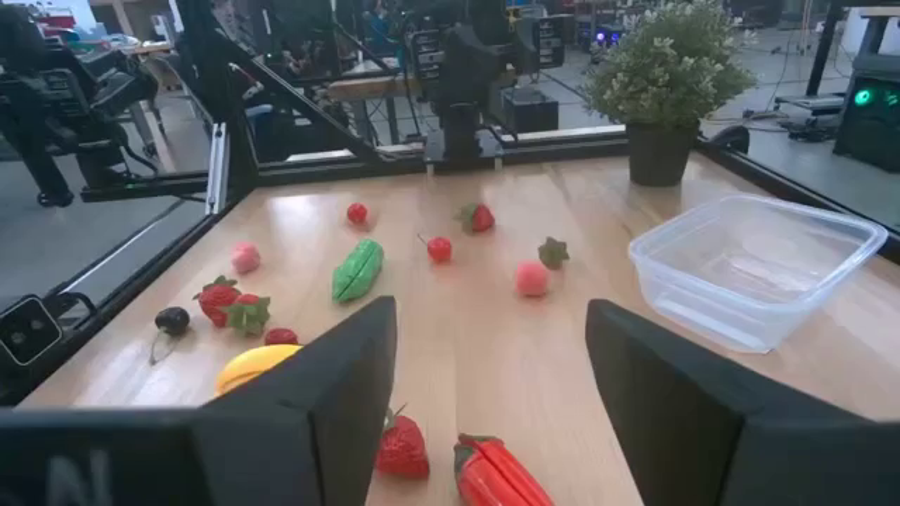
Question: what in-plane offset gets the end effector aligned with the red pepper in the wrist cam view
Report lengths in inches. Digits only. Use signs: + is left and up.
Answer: [-0.5, -4.9]

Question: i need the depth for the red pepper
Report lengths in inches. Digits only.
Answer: 8.5

